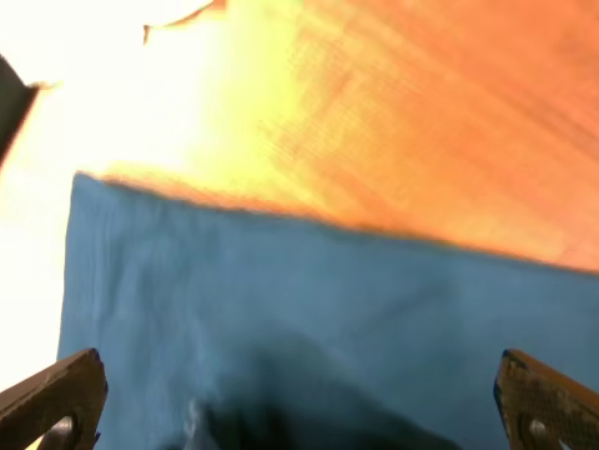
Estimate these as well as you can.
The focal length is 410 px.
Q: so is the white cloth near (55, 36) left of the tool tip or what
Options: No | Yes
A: Yes
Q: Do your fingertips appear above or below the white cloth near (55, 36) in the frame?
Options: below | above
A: below
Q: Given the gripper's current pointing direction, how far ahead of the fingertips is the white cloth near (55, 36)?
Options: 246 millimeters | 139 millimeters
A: 139 millimeters
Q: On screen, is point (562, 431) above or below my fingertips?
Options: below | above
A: below
